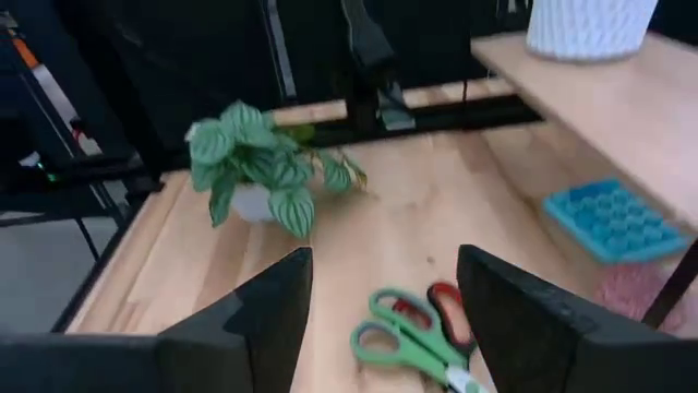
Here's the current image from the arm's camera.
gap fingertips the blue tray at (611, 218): 0.373 m
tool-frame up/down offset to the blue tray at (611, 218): 0.093 m down
